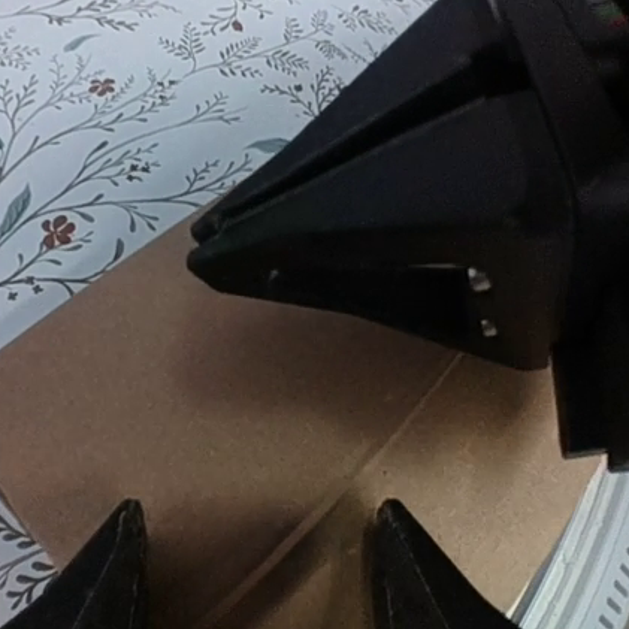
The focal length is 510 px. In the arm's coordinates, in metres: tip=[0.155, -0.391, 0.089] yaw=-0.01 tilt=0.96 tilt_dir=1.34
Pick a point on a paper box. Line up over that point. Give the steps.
Paper box: pixel (220, 407)
Going straight down, the gripper lands at: (247, 526)
Offset right in the picture ≈ -0.005 m
Offset up in the picture ≈ 0.029 m
Picture right, in the arm's axes = (cos(yaw), sin(yaw)) = (cos(-0.01), sin(-0.01)) = (1.000, -0.010)
Picture up, in the arm's axes = (-sin(yaw), cos(yaw)) = (0.010, 1.000)
Move = offset right * picture right + offset up * picture up = -0.005 * (1.000, -0.010) + 0.029 * (0.010, 1.000) = (-0.005, 0.029) m
New position = tip + move = (0.155, -0.391) + (-0.005, 0.029) = (0.150, -0.362) m
Distance to move = sqrt((-0.005)^2 + 0.029^2) = 0.029 m
Lined up to begin with (within 0.02 m)? 0.029 >= 0.02, so no
